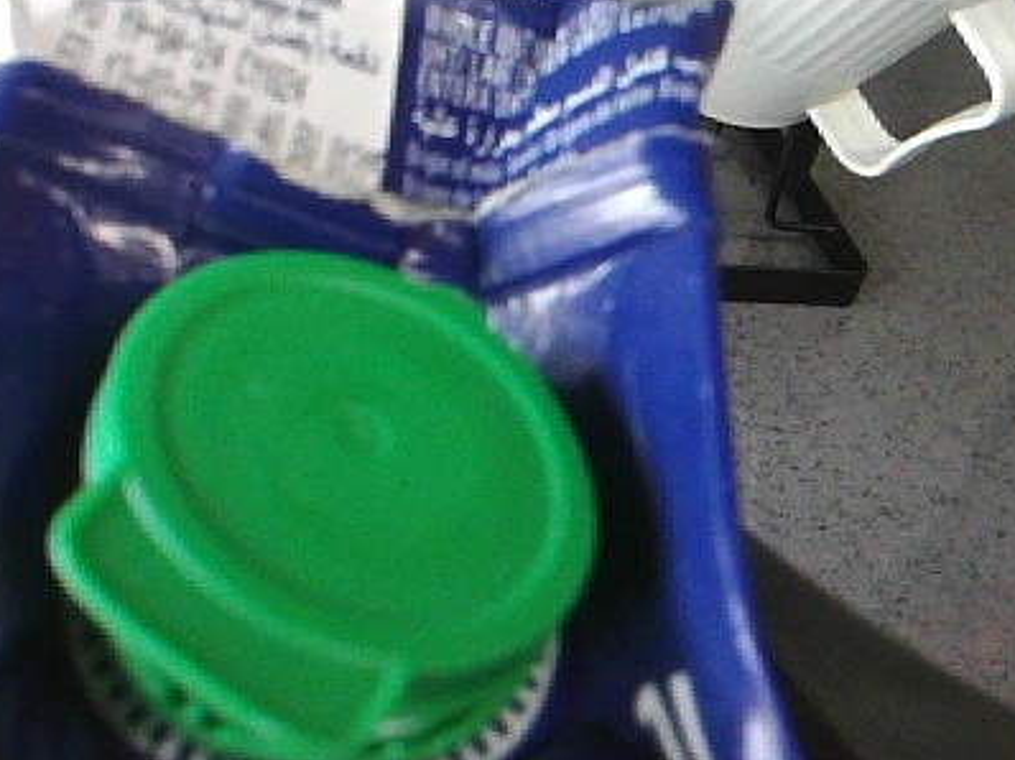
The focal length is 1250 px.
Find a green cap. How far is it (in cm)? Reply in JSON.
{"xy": [325, 539], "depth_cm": 6.9}
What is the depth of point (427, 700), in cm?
6.8
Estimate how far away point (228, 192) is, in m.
0.090
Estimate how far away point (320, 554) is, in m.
0.069
